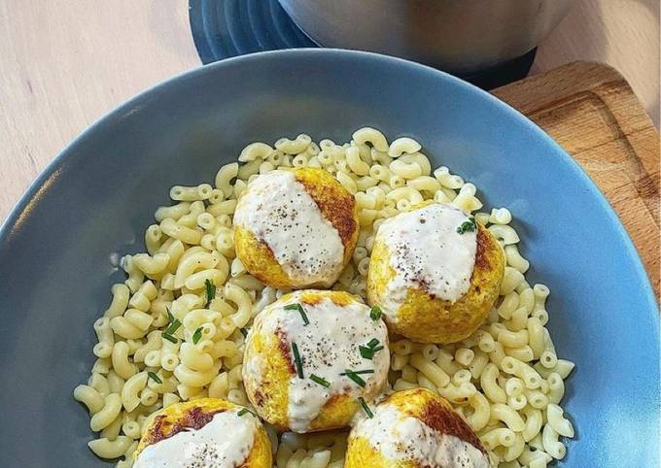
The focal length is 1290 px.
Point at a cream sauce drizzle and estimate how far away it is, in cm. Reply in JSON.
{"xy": [327, 352], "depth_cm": 44.8}
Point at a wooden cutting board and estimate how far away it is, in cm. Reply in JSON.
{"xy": [602, 142], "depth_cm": 53.7}
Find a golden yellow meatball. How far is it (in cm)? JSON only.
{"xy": [314, 359], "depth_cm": 44.6}
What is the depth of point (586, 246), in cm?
49.2
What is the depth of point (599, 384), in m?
0.481
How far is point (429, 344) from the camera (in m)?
0.480
